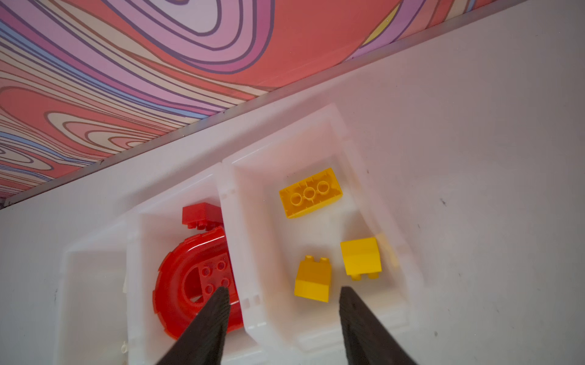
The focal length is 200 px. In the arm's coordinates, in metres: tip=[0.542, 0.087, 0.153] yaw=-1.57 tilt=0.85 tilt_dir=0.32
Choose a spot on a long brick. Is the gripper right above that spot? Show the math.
Long brick: at (310, 192)
Going straight down, the gripper lands at: (318, 277)
Gap right in the image ≈ -0.006 m
Gap up in the image ≈ 0.080 m
Image right, in the arm's axes = (cos(yaw), sin(yaw)) = (cos(-1.57), sin(-1.57)) = (0.001, -1.000)
Image up, in the arm's axes = (-sin(yaw), cos(yaw)) = (1.000, 0.001)
Move = gap right × image right + gap up × image up = -0.006 × (0.001, -1.000) + 0.080 × (1.000, 0.001) = (0.080, 0.006) m
New position = tip + move = (0.542, 0.087) + (0.080, 0.006) = (0.622, 0.093) m
Length of the move = √(0.080² + 0.006²) = 0.080 m
Lined up (within 0.02 m)? 0.080 ≥ 0.02, so no
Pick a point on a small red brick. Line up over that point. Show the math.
Small red brick: at (201, 214)
Going straight down, the gripper lands at: (318, 277)
Gap right in the image ≈ -0.127 m
Gap up in the image ≈ 0.060 m
Image right, in the arm's axes = (cos(yaw), sin(yaw)) = (cos(-1.57), sin(-1.57)) = (0.001, -1.000)
Image up, in the arm's axes = (-sin(yaw), cos(yaw)) = (1.000, 0.001)
Move = gap right × image right + gap up × image up = -0.127 × (0.001, -1.000) + 0.060 × (1.000, 0.001) = (0.060, 0.127) m
New position = tip + move = (0.542, 0.087) + (0.060, 0.127) = (0.602, 0.214) m
Length of the move = √(0.060² + 0.127²) = 0.140 m
Lined up already (within 0.02 m)? 0.140 ≥ 0.02, so no
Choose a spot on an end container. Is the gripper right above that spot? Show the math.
End container: at (285, 148)
Going straight down, the gripper lands at: (318, 277)
Gap right in the image ≈ -0.020 m
Gap up in the image ≈ 0.113 m
Image right, in the arm's axes = (cos(yaw), sin(yaw)) = (cos(-1.57), sin(-1.57)) = (0.001, -1.000)
Image up, in the arm's axes = (-sin(yaw), cos(yaw)) = (1.000, 0.001)
Move = gap right × image right + gap up × image up = -0.020 × (0.001, -1.000) + 0.113 × (1.000, 0.001) = (0.113, 0.020) m
New position = tip + move = (0.542, 0.087) + (0.113, 0.020) = (0.655, 0.107) m
Length of the move = √(0.113² + 0.020²) = 0.115 m
Lined up (within 0.02 m)? 0.115 ≥ 0.02, so no
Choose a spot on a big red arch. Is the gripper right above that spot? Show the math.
Big red arch: at (193, 284)
Going straight down, the gripper lands at: (318, 277)
Gap right in the image ≈ -0.127 m
Gap up in the image ≈ -0.008 m
Image right, in the arm's axes = (cos(yaw), sin(yaw)) = (cos(-1.57), sin(-1.57)) = (0.001, -1.000)
Image up, in the arm's axes = (-sin(yaw), cos(yaw)) = (1.000, 0.001)
Move = gap right × image right + gap up × image up = -0.127 × (0.001, -1.000) + (-0.008) × (1.000, 0.001) = (-0.008, 0.127) m
New position = tip + move = (0.542, 0.087) + (-0.008, 0.127) = (0.534, 0.214) m
Length of the move = √((-0.008)² + 0.127²) = 0.127 m
Lined up (within 0.02 m)? 0.127 ≥ 0.02, so no
